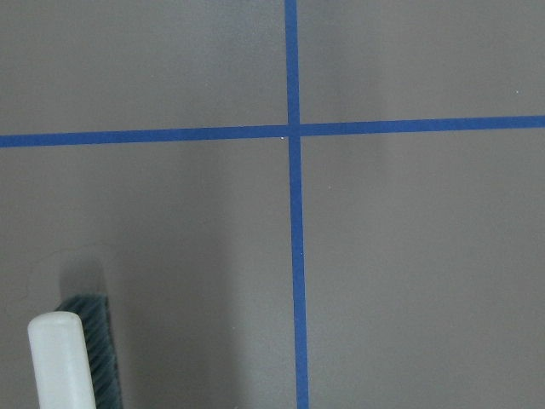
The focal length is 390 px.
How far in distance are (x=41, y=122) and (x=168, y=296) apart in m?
0.179

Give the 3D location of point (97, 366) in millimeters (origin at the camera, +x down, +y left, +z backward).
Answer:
(126, 135, -303)

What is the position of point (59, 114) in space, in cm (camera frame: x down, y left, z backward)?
(-7.4, 17.8, -32.7)

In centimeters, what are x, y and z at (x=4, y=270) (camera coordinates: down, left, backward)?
(5.7, 22.6, -33.0)

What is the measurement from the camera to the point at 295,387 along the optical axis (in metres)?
0.328

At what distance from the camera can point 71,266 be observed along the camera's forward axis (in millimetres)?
329

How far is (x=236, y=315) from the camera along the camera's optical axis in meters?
0.328

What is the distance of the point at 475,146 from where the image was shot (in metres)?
0.324

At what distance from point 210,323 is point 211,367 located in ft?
0.122

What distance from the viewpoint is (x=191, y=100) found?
1.068ft

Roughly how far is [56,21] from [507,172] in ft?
1.291

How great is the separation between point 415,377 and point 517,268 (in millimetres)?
123

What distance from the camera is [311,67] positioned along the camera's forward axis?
32.4cm

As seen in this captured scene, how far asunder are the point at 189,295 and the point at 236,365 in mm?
70

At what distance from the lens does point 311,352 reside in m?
0.328

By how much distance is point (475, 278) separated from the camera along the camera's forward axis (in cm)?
32.6

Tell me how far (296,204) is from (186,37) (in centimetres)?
16.5

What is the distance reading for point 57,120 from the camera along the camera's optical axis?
327 millimetres
